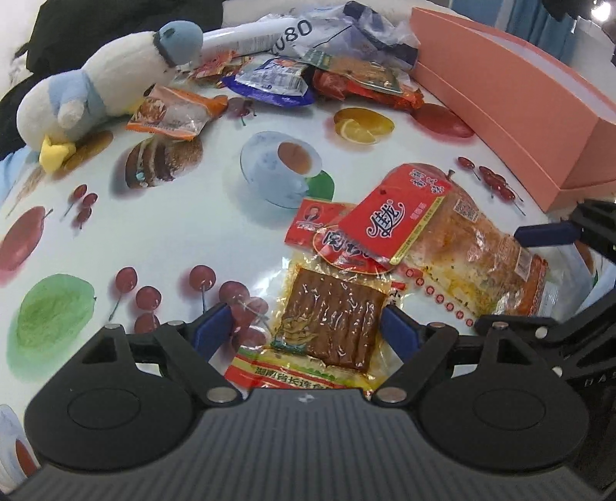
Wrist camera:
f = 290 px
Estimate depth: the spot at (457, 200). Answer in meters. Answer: Maybe 0.210 meters.
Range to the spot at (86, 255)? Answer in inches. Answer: Looks like 7.0 inches.
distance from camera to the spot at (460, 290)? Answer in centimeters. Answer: 16.5 centimeters or so.
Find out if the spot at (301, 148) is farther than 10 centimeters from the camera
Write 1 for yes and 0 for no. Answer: 1
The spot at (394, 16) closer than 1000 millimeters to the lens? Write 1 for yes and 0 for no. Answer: 1
